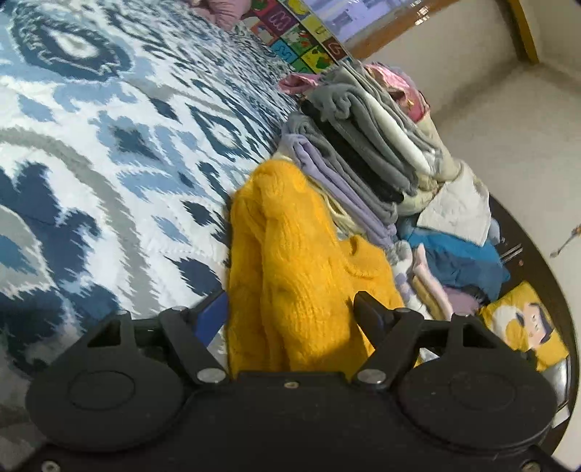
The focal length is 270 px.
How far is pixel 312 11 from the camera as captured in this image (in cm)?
115.9

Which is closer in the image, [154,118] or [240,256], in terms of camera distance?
[240,256]

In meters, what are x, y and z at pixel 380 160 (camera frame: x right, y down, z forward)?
(0.140, -0.117, 0.402)

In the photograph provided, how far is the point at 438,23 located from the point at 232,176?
6.549 ft

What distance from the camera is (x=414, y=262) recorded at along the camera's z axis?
1.675 ft

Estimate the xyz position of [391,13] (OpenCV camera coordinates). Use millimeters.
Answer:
(666, -1469, 1263)

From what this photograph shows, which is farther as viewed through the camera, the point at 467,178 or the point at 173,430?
the point at 467,178

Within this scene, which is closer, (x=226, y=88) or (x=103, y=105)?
(x=103, y=105)

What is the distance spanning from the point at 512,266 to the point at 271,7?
6.014ft

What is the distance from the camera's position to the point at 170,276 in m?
0.132

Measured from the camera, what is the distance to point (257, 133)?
38.3 centimetres

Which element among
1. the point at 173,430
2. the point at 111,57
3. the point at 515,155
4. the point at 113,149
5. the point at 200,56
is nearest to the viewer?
the point at 173,430

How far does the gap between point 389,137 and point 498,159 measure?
1.454 meters

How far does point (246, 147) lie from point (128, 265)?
0.243m

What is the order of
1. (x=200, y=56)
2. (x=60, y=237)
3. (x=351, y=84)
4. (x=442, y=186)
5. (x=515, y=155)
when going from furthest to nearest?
(x=515, y=155), (x=442, y=186), (x=200, y=56), (x=351, y=84), (x=60, y=237)

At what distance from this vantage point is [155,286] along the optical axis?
0.122 meters

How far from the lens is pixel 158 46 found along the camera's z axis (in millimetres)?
293

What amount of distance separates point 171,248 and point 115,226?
36 millimetres

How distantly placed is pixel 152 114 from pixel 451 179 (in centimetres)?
103.7

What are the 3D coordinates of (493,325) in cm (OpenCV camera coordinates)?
(68.6, 31.1, 69.3)

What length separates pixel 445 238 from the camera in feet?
2.898

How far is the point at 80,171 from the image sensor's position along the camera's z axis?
112 millimetres

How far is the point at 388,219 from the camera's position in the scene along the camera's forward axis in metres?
0.462
